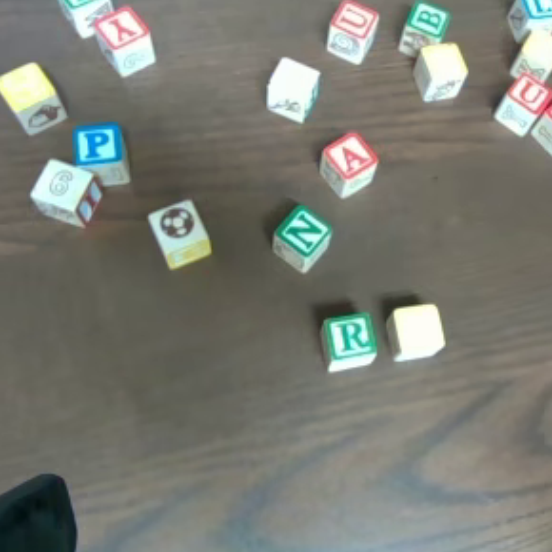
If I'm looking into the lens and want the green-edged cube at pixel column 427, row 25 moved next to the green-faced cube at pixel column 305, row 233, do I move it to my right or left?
right
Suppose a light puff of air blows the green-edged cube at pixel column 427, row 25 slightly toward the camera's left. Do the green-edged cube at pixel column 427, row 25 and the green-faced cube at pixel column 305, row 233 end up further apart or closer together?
closer together
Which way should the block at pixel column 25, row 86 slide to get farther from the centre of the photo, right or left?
left
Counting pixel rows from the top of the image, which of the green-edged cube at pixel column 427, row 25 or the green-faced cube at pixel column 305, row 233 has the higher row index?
the green-faced cube
